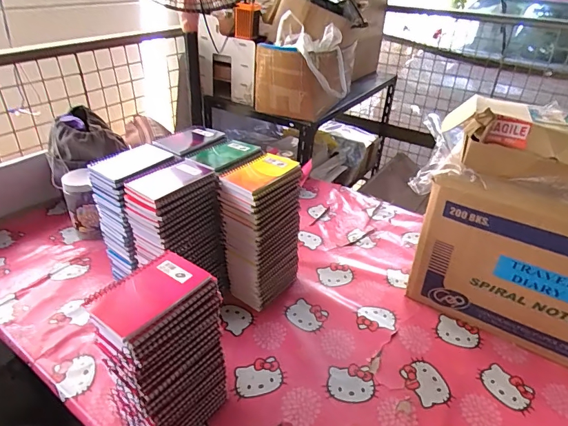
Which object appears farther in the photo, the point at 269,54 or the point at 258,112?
the point at 258,112

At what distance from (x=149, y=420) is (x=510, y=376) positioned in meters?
0.61

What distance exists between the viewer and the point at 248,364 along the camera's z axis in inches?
27.43

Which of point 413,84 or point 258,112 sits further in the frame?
point 413,84

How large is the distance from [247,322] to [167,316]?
0.34 metres

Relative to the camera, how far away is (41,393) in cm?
117.4

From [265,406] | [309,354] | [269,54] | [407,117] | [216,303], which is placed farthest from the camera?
[407,117]

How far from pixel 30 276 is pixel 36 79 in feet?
1.69

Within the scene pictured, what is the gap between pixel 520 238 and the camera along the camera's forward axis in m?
0.65

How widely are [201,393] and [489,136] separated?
1.964 feet

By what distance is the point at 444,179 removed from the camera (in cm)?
68.0

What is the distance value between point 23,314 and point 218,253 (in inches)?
15.62

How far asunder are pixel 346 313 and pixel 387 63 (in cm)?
146.1

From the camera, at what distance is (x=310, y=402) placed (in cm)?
64.4

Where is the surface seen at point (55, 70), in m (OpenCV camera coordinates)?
(-0.606, -0.378, 1.039)

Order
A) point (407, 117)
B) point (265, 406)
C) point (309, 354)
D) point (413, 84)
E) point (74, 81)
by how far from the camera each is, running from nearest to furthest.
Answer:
point (265, 406) < point (309, 354) < point (74, 81) < point (413, 84) < point (407, 117)

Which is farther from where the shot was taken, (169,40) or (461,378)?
(169,40)

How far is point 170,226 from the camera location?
647mm

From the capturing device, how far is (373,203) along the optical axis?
1.18 metres

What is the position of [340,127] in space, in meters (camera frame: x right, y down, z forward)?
(0.278, -0.422, 1.940)

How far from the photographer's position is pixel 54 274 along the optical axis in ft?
2.84

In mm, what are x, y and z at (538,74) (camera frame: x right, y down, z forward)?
(1029, -561, 1583)

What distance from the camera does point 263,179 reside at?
689 mm
